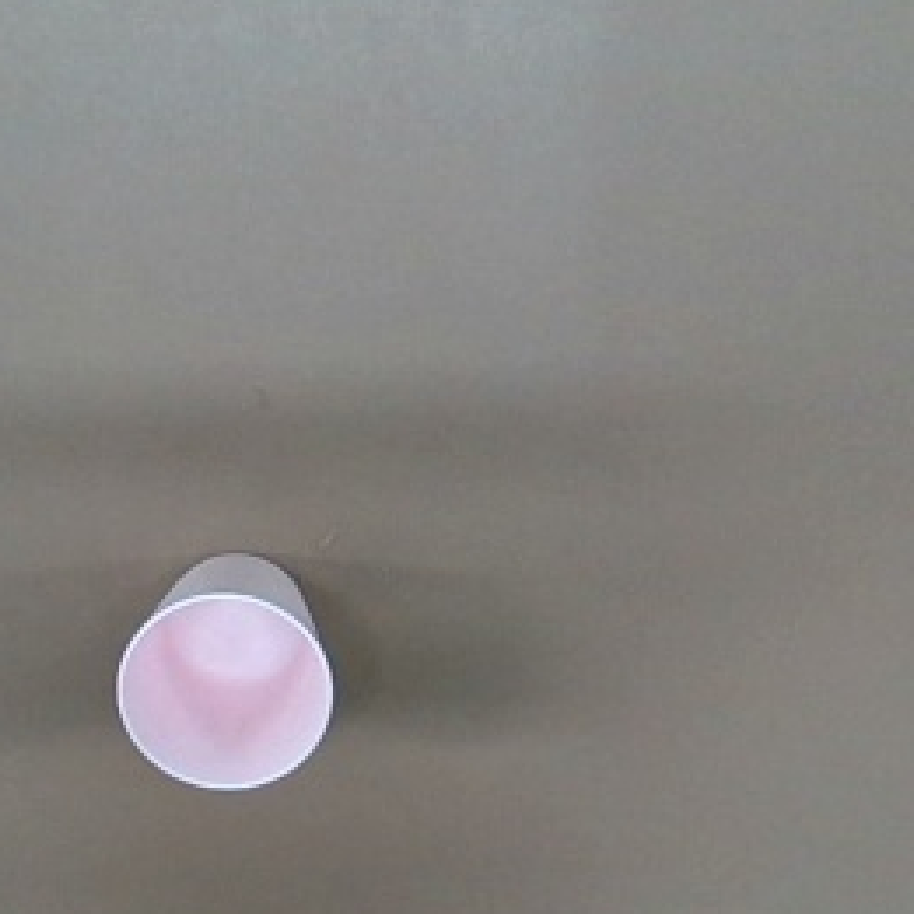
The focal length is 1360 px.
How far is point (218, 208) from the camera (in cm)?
50.4
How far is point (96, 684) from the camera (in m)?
0.565
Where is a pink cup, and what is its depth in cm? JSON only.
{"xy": [225, 674], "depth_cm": 55.6}
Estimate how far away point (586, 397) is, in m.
0.534
